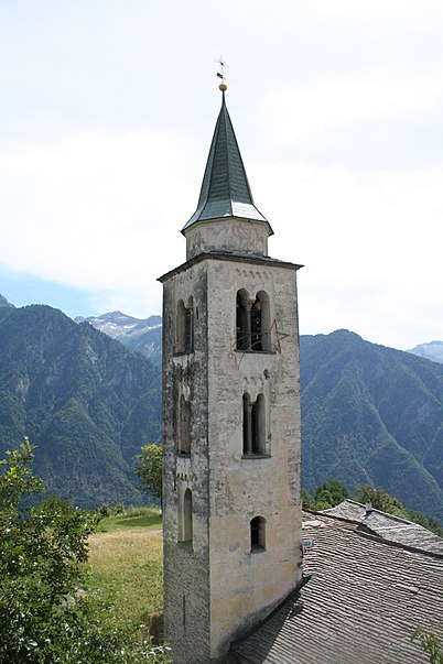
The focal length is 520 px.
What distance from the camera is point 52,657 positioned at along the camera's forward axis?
8.11m

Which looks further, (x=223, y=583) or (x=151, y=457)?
(x=151, y=457)

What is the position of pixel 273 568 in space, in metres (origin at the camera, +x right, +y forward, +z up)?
(1.48, 14.78, -6.68)

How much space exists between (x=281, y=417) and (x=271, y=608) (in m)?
5.24

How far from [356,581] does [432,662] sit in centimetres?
718

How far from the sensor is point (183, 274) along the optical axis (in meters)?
16.3

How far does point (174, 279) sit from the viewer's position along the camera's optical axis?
16.9 m

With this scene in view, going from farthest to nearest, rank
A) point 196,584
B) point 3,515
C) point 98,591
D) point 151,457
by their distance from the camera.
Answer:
1. point 151,457
2. point 196,584
3. point 98,591
4. point 3,515

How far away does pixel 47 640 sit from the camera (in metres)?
8.08

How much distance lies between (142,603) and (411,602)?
1363 cm

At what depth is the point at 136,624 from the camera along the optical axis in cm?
1046

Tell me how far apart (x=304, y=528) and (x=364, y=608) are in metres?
5.19

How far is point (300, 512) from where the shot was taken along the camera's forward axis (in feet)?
51.0

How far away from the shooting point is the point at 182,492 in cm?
1559

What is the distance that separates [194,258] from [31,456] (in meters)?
6.92

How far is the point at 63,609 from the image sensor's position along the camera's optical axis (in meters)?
9.67

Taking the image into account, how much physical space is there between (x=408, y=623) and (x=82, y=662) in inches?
284

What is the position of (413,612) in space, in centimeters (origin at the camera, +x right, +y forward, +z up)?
(435, 1186, -636)

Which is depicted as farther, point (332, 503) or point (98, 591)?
point (332, 503)

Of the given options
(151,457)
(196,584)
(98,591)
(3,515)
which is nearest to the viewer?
(3,515)

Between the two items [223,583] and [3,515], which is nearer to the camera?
[3,515]

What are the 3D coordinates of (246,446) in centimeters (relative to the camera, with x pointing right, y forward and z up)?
(72, 1518, -332)

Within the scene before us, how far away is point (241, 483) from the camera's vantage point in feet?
47.5
